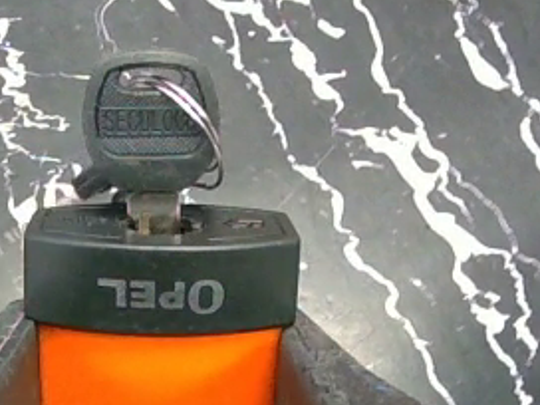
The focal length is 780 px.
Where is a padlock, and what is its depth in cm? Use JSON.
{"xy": [157, 326], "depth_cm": 12.5}
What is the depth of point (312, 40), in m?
0.318
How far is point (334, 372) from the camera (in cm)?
10.7
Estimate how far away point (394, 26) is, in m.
0.324
